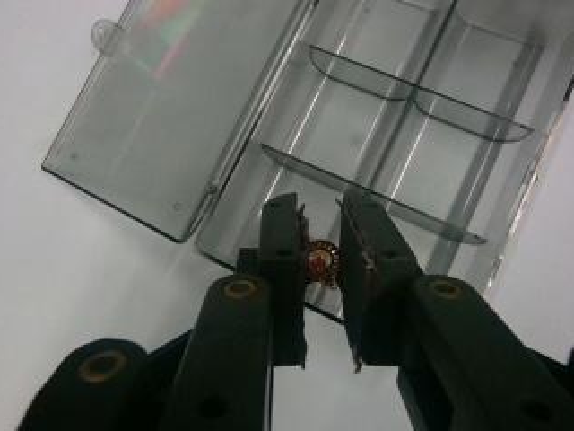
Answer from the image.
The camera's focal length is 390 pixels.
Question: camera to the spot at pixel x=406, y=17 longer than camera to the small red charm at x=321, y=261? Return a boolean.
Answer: true

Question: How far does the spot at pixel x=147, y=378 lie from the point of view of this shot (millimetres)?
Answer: Its depth is about 60 millimetres.

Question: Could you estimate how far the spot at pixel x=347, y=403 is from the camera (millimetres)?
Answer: Roughly 202 millimetres.

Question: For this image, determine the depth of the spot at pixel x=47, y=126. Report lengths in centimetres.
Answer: It's 24.3 centimetres away.

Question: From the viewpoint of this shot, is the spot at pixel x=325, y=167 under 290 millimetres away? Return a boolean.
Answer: true

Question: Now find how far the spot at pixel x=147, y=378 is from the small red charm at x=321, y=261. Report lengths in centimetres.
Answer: The distance is about 4.7 centimetres.

